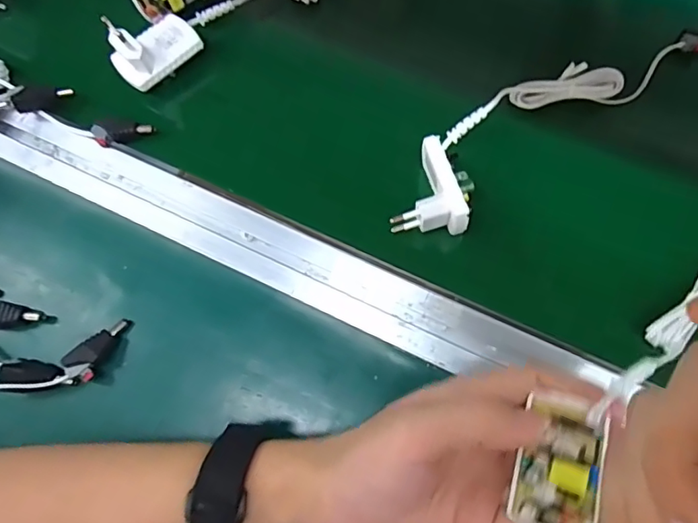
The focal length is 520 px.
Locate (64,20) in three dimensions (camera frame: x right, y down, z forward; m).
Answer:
(-0.268, -0.230, 0.494)

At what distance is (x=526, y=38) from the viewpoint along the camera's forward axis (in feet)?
3.15

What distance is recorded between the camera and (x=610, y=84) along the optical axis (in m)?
0.35

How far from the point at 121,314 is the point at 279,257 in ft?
0.34

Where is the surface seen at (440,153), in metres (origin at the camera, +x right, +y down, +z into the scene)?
(0.058, -0.069, 0.320)

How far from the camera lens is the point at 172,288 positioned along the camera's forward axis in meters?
0.35

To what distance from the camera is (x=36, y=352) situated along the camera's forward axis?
1.135 feet

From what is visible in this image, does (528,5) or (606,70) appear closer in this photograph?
(606,70)

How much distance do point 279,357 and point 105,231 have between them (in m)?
0.14

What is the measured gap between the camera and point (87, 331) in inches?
13.45

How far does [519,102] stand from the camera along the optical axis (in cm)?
35.5

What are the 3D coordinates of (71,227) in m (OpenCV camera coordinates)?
(-0.184, -0.025, 0.364)

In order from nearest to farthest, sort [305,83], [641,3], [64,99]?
1. [64,99]
2. [305,83]
3. [641,3]

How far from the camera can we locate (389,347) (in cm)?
32.7

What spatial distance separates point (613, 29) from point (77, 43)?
0.91 meters

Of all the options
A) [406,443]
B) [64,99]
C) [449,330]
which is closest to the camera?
[406,443]

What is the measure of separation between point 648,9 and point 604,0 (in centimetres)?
8.1

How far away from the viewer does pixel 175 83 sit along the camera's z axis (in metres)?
0.40

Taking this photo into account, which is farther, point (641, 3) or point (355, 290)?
point (641, 3)

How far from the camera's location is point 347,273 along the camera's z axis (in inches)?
13.62

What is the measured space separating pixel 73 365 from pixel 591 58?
39.78 inches

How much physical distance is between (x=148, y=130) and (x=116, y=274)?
10.4 centimetres

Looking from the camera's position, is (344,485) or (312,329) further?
(312,329)
